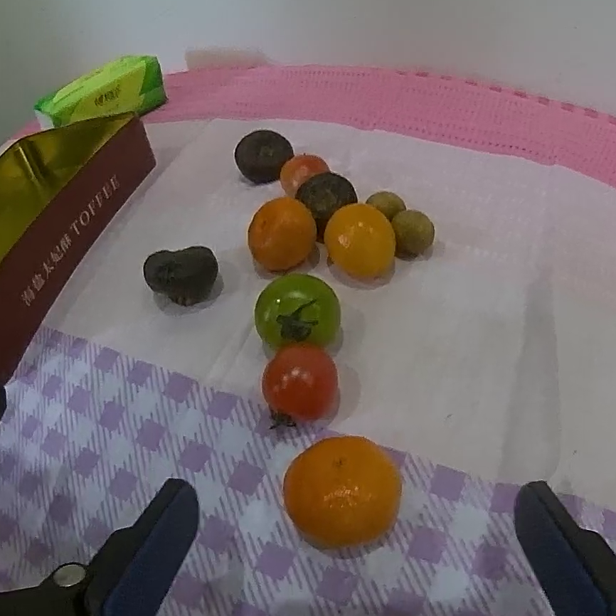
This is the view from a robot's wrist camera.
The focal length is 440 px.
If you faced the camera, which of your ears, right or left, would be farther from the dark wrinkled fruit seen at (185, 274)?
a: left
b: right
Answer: a: left
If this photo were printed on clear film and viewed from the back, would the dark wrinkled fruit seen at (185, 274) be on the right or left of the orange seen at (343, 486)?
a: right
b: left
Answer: a: right
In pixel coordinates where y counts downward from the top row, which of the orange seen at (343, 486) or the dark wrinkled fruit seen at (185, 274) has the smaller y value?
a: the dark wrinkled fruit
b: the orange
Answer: a: the dark wrinkled fruit
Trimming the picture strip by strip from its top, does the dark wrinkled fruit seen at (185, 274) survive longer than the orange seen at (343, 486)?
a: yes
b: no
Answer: b: no
